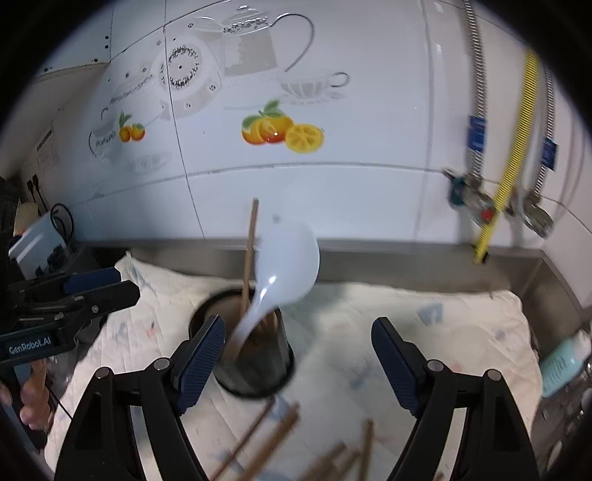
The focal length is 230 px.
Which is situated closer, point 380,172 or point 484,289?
point 380,172

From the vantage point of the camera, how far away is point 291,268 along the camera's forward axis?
0.217 meters

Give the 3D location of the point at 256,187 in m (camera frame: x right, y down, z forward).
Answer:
(-0.054, -0.090, 0.291)

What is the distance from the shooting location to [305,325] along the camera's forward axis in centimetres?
33.6

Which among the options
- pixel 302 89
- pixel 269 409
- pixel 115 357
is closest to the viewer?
pixel 302 89

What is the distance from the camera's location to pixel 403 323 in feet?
0.997

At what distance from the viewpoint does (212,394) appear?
9.81 inches

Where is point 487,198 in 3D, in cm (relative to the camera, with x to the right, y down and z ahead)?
(21.2, -6.3, 18.0)

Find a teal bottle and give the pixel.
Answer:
(562, 363)

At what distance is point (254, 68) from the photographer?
0.630 feet

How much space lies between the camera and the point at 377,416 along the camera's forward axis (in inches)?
8.31

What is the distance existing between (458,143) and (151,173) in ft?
1.451

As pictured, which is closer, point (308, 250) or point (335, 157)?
point (308, 250)

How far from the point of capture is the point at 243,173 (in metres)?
0.279

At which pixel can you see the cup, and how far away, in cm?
(259, 377), 21.3 cm

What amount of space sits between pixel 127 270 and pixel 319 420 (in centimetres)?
43.1

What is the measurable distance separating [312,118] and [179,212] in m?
0.251

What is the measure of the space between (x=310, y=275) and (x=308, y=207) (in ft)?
0.393

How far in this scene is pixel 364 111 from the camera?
8.30 inches
